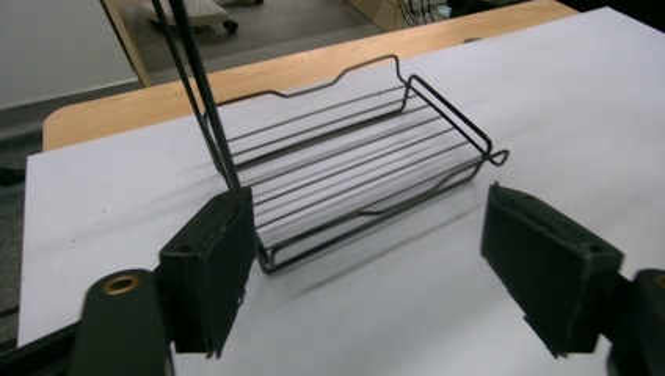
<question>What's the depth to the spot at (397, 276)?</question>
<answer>9.6in</answer>
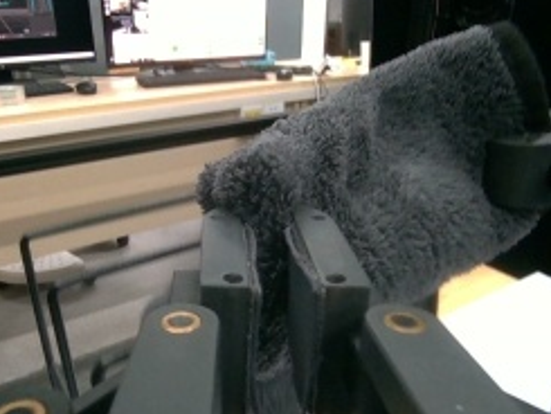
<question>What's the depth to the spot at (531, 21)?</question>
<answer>54.7in</answer>
